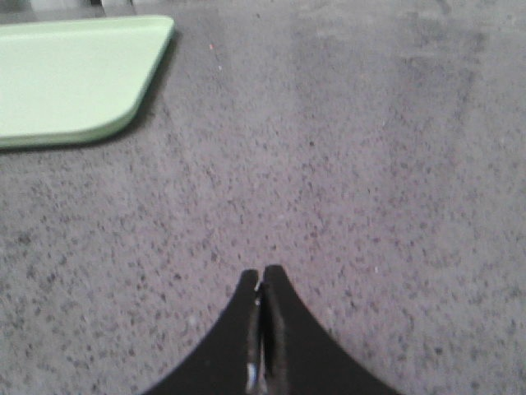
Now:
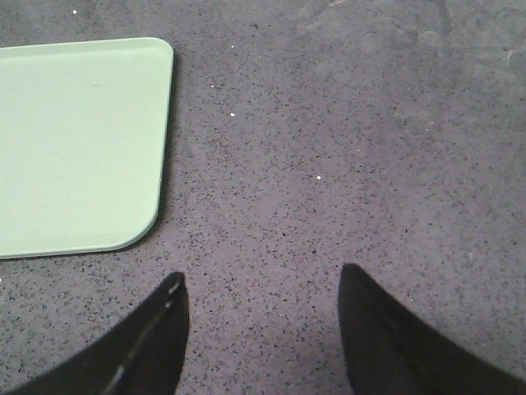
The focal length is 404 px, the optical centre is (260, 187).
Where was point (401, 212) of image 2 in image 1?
[413, 113]
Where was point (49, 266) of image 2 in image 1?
[3, 159]
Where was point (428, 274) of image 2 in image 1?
[451, 155]
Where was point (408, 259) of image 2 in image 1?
[425, 145]
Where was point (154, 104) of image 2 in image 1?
[149, 56]
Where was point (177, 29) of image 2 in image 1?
[182, 20]
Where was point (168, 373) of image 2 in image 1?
on the gripper
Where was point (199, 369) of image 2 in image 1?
[159, 235]
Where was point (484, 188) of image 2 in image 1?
[507, 95]
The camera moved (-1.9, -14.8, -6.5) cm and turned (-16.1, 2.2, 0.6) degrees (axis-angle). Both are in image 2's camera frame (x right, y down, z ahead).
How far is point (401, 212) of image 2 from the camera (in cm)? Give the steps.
Match in image 1: (413, 113)
Lens distortion: small
Without the rotation = (413, 113) rotated by (16.1, -2.2, -0.6) degrees = (408, -14)
Disparity in y = -14 − 212 = -226 px
Pixels from centre = -14 − 187 = -201 px
Depth = (focal length × move down − pixels from centre × move ahead) / disparity = (404 × (-14.8) − (-201) × (-6.5)) / (-226) = (-5979.2 − 1306.5) / (-226) = -7285.7 / (-226) = 32.2 cm
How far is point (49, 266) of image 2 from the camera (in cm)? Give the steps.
Match in image 1: (3, 159)
Lens distortion: small
Without the rotation = (3, 159) rotated by (16.1, -2.2, -0.6) degrees = (-37, 40)
Disparity in y = 40 − 266 = -226 px
Pixels from centre = 40 − 187 = -147 px
Depth = (focal length × move down − pixels from centre × move ahead) / disparity = (404 × (-14.8) − (-147) × (-6.5)) / (-226) = (-5979.2 − 955.5) / (-226) = -6934.7 / (-226) = 30.7 cm
